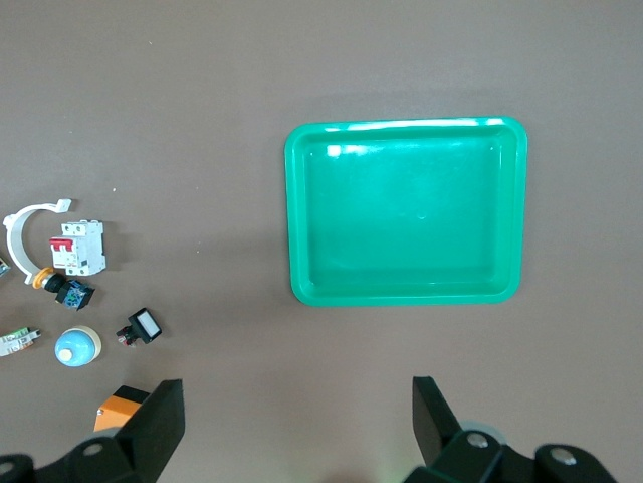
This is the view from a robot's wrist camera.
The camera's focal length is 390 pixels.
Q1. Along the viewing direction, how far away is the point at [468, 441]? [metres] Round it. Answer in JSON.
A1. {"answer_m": 0.10}

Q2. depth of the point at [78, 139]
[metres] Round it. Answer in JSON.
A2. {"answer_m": 0.58}

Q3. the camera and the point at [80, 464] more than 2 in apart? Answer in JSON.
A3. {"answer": true}

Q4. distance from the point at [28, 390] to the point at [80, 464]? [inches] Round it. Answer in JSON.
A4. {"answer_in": 30}

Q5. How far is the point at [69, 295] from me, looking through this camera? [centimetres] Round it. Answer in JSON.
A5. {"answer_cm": 60}

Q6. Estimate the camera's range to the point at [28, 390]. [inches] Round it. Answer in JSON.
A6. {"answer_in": 26}

